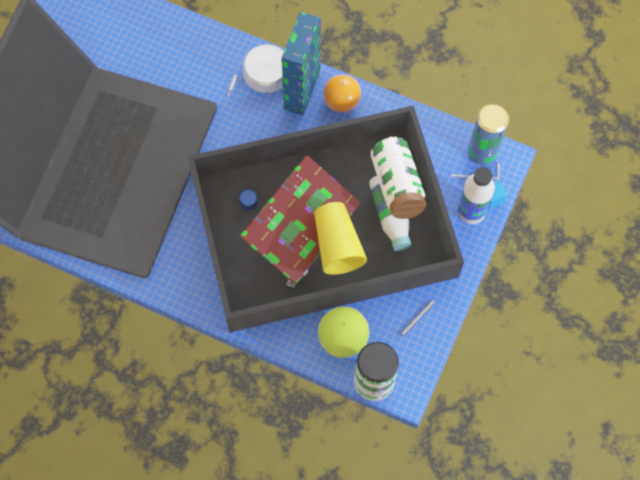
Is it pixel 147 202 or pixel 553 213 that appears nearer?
pixel 147 202

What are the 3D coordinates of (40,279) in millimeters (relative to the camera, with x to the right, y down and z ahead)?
(-675, 95, 2790)

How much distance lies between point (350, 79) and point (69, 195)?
1.744ft

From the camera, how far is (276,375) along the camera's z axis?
270.6 centimetres

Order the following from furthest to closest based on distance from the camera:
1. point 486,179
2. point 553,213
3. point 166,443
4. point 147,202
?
point 553,213 → point 166,443 → point 147,202 → point 486,179

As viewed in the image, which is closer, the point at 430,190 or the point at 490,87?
the point at 430,190

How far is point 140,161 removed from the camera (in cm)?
202.8

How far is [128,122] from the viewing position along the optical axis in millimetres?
2056

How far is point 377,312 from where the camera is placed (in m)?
1.940

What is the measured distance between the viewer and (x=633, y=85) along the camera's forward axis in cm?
300.2

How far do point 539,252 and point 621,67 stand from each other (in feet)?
1.896

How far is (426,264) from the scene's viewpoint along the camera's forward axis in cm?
197.0

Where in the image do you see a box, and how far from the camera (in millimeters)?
[301, 63], 1908 millimeters

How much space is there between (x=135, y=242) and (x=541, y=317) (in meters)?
1.172

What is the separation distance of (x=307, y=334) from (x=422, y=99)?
1.212 meters

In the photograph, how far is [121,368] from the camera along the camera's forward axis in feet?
8.888

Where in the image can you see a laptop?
[89,149]

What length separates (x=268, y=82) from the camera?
81.22 inches

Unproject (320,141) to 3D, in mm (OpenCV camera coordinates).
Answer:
(1, -172, 2019)
